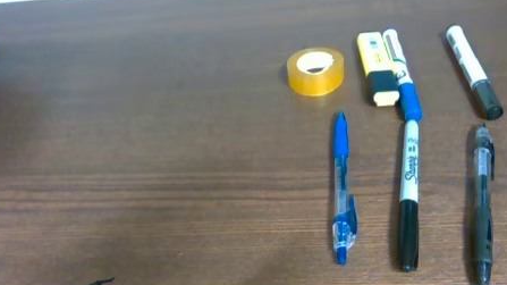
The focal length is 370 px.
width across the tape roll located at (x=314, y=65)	2.1 inches
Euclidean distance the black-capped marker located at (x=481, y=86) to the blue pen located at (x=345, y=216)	7.1 inches
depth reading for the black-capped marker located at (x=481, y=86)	12.5 inches
